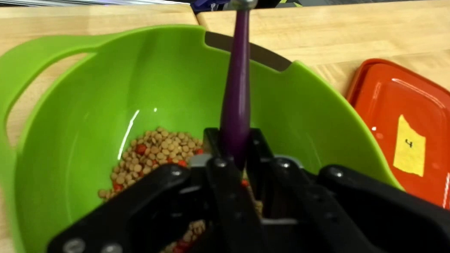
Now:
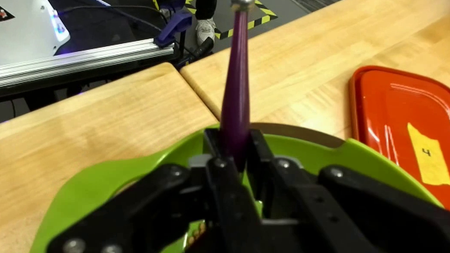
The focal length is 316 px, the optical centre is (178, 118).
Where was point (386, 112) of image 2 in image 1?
[382, 100]
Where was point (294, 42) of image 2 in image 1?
[317, 22]
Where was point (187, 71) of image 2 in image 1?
[203, 16]
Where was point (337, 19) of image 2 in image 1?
[369, 16]
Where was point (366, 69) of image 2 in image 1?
[377, 61]
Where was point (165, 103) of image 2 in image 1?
hidden
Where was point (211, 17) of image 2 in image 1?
hidden
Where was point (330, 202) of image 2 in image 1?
on the gripper
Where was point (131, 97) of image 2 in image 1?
[143, 20]
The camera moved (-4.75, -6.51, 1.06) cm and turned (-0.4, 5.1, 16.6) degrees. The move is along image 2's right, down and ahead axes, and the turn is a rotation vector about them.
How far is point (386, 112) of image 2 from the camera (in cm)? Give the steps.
Same point in image 1: (382, 100)
Lens distortion: small
With the camera's turn undone = (382, 100) rotated by (0.4, -5.1, -16.6) degrees = (332, 48)
Disparity in y = 48 - 112 = -64 px
Pixels from centre = 48 - 118 = -70 px
Depth = (focal length * move down - pixels from centre * move ahead) / disparity = (316 * (-6.51) - (-70) * 1.06) / (-64) = (-2057.16 - (-74.2)) / (-64) = -1982.96 / (-64) = 31.0 cm
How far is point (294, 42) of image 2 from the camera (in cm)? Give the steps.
Same point in image 1: (317, 22)
Lens distortion: small
With the camera's turn undone = (317, 22) rotated by (0.4, -5.1, -16.6) degrees = (253, -8)
Disparity in y = -8 - 42 = -50 px
Pixels from centre = -8 - 118 = -126 px
Depth = (focal length * move down - pixels from centre * move ahead) / disparity = (316 * (-6.51) - (-126) * 1.06) / (-50) = (-2057.16 - (-133.56)) / (-50) = -1923.6 / (-50) = 38.5 cm
